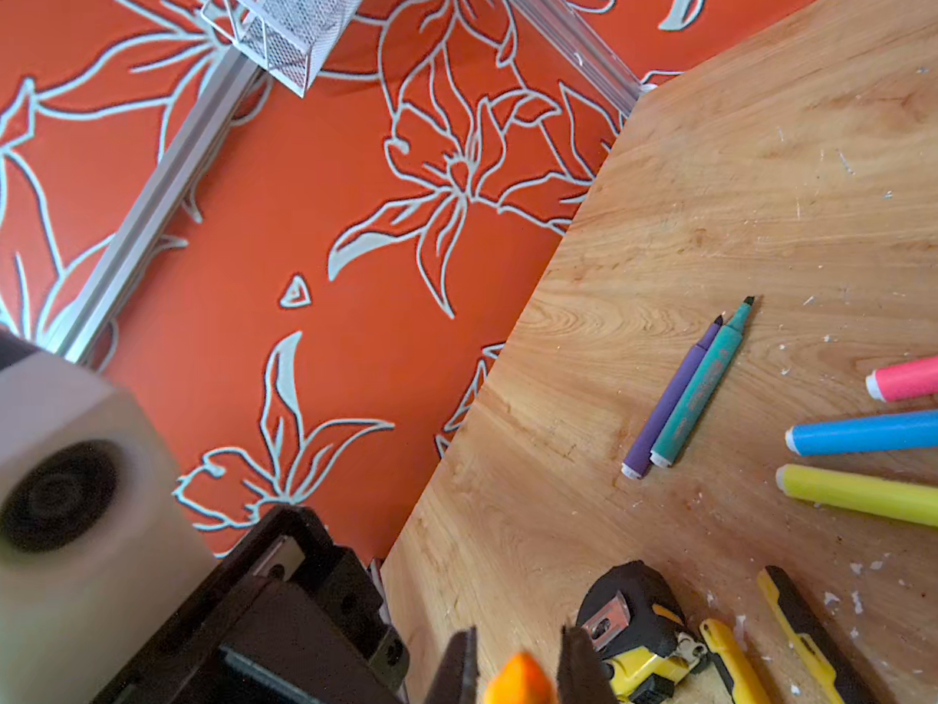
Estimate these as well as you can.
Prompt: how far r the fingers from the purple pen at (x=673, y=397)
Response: 0.284 metres

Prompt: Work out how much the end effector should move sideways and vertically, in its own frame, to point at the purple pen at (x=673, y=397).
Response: right: 0.110 metres, down: 0.094 metres

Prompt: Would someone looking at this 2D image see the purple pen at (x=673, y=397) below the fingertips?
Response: no

